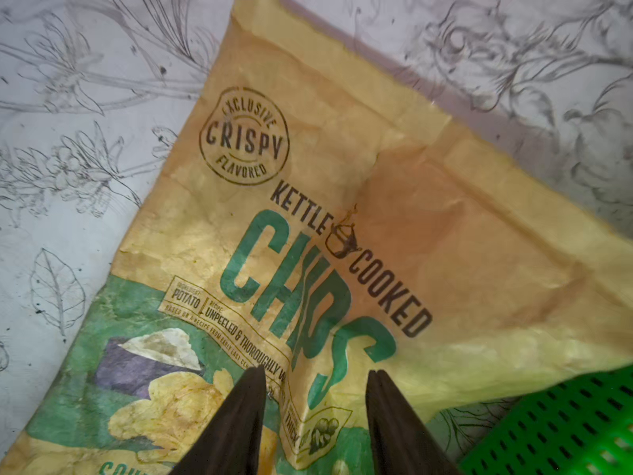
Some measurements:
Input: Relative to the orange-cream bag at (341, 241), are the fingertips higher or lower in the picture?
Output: lower
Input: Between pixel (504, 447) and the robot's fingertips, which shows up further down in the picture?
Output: pixel (504, 447)
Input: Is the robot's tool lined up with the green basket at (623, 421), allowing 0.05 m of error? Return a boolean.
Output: false
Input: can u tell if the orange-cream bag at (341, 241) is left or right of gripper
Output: right
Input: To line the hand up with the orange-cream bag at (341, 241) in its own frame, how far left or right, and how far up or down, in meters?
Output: right by 0.011, then up by 0.027
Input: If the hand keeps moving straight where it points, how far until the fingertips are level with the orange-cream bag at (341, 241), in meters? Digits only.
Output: 0.050
